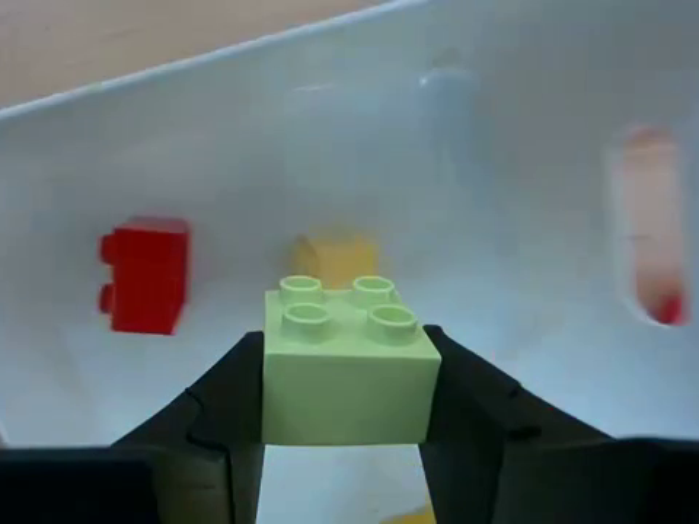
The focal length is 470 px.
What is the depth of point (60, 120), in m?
0.162
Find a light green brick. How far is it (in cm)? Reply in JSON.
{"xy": [347, 364], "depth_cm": 8.3}
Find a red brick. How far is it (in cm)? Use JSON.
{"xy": [147, 274], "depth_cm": 14.8}
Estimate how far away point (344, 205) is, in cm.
17.9
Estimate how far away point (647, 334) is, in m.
0.210
